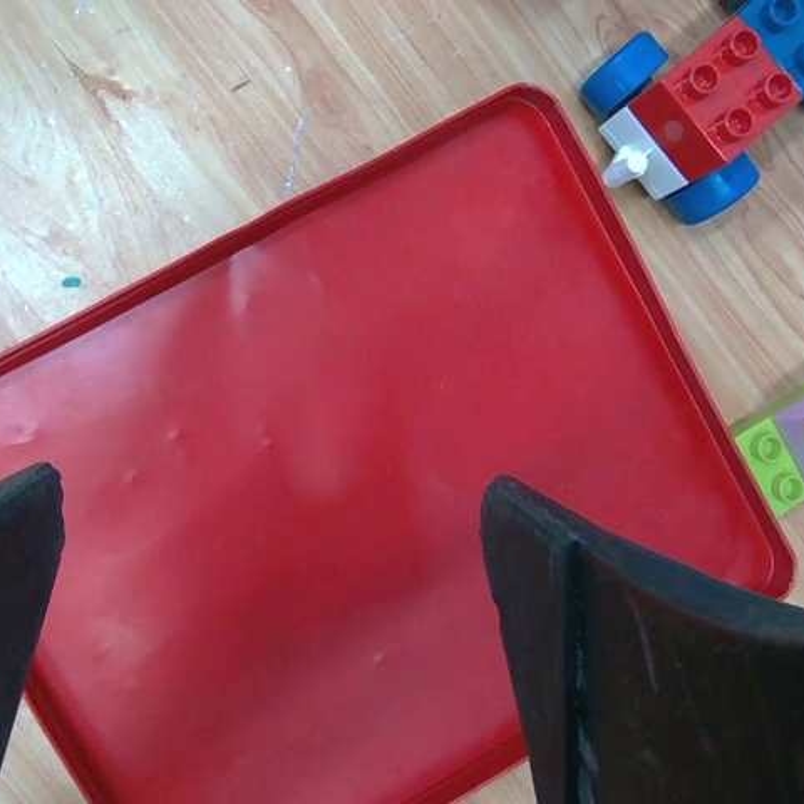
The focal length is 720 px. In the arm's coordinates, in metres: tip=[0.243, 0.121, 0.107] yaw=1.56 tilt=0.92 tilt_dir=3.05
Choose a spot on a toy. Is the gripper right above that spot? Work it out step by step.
Toy: at (796, 51)
Going straight down, the gripper lands at: (255, 461)
Error right in the picture ≈ 0.157 m
Error up in the picture ≈ 0.121 m
Picture right, in the arm's axes = (cos(yaw), sin(yaw)) = (cos(1.56), sin(1.56)) = (0.011, 1.000)
Picture up, in the arm's axes = (-sin(yaw), cos(yaw)) = (-1.000, 0.011)
Move = error right × picture right + error up × picture up = 0.157 × (0.011, 1.000) + 0.121 × (-1.000, 0.011) = (-0.119, 0.158) m
New position = tip + move = (0.243, 0.121) + (-0.119, 0.158) = (0.124, 0.279) m
Distance to move = √((-0.119)² + 0.158²) = 0.198 m
Lined up (within 0.02 m)? 0.198 ≥ 0.02, so no
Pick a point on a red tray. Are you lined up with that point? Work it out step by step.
Red tray: at (407, 344)
Going straight down, the gripper lands at: (255, 461)
Error right in the picture ≈ 0.053 m
Error up in the picture ≈ 0.040 m
Picture right, in the arm's axes = (cos(yaw), sin(yaw)) = (cos(1.56), sin(1.56)) = (0.011, 1.000)
Picture up, in the arm's axes = (-sin(yaw), cos(yaw)) = (-1.000, 0.011)
Move = error right × picture right + error up × picture up = 0.053 × (0.011, 1.000) + 0.040 × (-1.000, 0.011) = (-0.039, 0.053) m
New position = tip + move = (0.243, 0.121) + (-0.039, 0.053) = (0.204, 0.174) m
Distance to move = √((-0.039)² + 0.053²) = 0.066 m
Lined up (within 0.02 m)? 0.066 ≥ 0.02, so no
